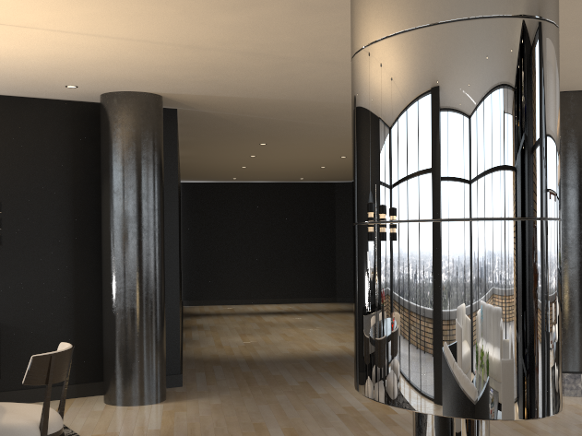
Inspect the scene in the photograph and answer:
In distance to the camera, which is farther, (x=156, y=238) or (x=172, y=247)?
(x=172, y=247)

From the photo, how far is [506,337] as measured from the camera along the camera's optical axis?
236 centimetres

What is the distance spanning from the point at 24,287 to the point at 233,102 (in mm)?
2550

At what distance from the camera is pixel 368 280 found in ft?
8.94

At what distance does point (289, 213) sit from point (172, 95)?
11021 mm

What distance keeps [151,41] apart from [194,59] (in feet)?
1.93

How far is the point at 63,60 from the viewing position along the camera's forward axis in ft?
19.4

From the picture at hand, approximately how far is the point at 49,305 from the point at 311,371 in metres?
2.91

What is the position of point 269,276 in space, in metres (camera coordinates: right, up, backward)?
(-0.47, -1.30, -18.17)

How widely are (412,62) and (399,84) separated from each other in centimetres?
8

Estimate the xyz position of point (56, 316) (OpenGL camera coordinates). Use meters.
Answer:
(-2.13, -0.90, -7.41)

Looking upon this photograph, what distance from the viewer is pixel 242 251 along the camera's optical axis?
59.4 feet

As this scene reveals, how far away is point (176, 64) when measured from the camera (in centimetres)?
605

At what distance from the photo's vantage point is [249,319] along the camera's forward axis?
14.7 meters

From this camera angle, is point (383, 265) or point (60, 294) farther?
point (60, 294)

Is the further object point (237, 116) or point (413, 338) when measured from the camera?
point (237, 116)

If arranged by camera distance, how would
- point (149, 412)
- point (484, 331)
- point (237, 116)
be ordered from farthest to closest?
1. point (237, 116)
2. point (149, 412)
3. point (484, 331)

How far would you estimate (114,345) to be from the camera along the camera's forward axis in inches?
279

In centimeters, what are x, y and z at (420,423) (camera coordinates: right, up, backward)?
(44, -69, -272)

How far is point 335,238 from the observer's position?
18389 millimetres

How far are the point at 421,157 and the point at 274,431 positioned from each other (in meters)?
3.99

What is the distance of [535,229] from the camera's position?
2388mm

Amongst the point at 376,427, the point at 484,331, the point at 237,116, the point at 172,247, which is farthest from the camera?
the point at 237,116
